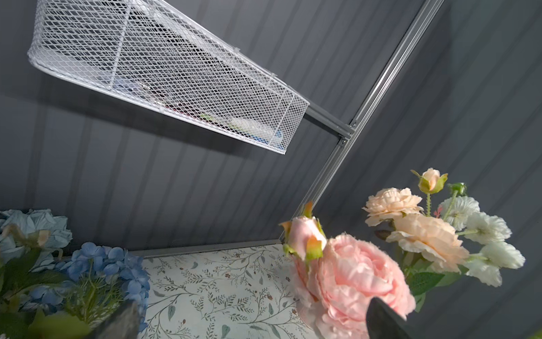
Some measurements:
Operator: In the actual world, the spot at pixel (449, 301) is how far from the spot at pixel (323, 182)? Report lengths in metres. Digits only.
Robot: 0.449
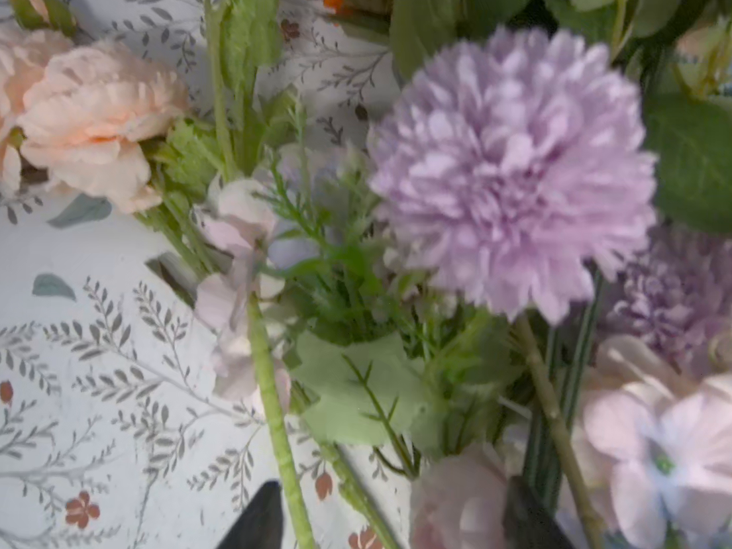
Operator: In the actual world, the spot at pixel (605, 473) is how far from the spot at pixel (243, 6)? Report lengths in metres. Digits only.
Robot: 0.219
